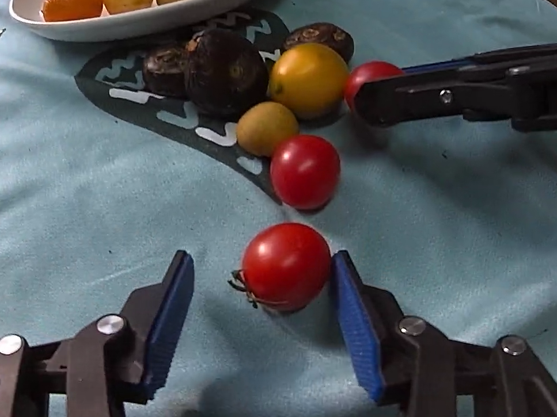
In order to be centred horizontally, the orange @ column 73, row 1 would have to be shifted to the right.
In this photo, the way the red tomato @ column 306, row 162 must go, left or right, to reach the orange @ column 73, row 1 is left.
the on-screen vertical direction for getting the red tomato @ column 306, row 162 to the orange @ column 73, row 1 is up
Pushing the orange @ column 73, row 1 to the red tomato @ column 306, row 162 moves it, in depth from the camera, closer
